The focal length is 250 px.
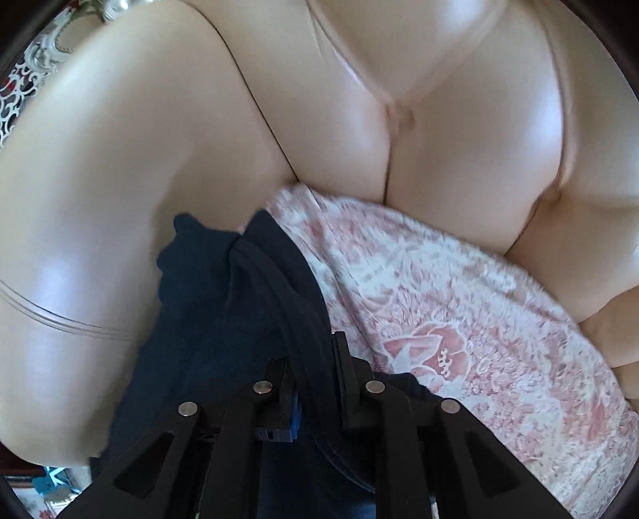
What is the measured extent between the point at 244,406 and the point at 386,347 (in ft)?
0.332

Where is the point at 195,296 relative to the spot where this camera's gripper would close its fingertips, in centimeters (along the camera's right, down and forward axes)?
(-7.0, -2.3, -0.1)

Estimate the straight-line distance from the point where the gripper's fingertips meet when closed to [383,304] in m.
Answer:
0.053

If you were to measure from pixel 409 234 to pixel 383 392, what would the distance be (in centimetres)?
12.9

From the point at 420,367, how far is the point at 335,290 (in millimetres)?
76

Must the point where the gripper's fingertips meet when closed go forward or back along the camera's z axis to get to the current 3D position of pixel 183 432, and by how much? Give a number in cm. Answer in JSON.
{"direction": "back", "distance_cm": 7.7}

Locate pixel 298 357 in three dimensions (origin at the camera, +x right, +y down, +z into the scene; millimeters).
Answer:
(-7, 33, 93)

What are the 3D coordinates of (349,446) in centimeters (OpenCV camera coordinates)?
(1.2, 6.1, 7.0)

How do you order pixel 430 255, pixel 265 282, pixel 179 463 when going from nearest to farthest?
pixel 179 463 < pixel 265 282 < pixel 430 255

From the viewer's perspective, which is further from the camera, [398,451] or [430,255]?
[430,255]

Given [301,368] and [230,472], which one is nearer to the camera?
[230,472]

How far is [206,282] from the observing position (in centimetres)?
12.5

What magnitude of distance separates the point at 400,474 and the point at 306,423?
0.045 m

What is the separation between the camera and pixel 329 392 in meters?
0.083

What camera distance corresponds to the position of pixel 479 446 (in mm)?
47

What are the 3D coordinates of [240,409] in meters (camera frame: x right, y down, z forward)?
(-0.024, 0.042, 0.066)

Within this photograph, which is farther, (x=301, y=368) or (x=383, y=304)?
(x=383, y=304)

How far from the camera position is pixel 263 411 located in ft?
0.235

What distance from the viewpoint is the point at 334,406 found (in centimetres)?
7.9

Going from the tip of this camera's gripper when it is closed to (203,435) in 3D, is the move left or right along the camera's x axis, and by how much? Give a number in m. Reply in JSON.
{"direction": "left", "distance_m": 0.036}

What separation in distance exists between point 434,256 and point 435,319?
0.045 metres

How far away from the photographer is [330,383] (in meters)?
0.085

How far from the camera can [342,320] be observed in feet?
0.516

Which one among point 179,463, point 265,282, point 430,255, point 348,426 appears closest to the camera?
point 179,463

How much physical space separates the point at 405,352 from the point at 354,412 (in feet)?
0.276

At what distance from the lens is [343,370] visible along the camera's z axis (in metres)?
0.083

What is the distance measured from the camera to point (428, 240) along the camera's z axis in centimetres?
16.5
